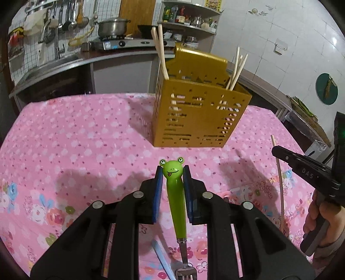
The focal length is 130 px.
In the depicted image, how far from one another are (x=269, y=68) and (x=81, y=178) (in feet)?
5.713

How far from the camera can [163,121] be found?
20.4cm

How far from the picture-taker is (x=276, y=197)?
0.200 m

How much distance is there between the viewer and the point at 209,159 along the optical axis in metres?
0.244

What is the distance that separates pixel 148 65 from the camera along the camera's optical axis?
3.449 feet

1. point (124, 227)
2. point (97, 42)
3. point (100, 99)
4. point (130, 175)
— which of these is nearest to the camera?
point (124, 227)

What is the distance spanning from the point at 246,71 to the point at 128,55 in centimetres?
115.9

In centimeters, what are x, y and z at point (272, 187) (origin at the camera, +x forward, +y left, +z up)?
(21.7, -22.2, -11.3)

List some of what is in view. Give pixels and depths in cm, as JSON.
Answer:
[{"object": "green frog-headed fork", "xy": [175, 193], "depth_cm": 11.3}, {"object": "mustard-yellow slotted utensil holder", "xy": [198, 112], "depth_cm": 20.0}]

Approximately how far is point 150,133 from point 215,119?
12.8cm

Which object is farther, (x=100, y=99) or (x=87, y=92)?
(x=87, y=92)

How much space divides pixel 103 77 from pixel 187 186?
3.326 feet

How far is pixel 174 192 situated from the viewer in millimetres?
114

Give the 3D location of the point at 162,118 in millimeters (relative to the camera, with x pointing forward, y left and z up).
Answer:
(199, 15, 28)

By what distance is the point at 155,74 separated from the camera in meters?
1.130

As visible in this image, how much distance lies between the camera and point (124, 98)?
0.326 meters

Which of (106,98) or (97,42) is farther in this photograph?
(97,42)

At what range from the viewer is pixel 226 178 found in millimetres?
220
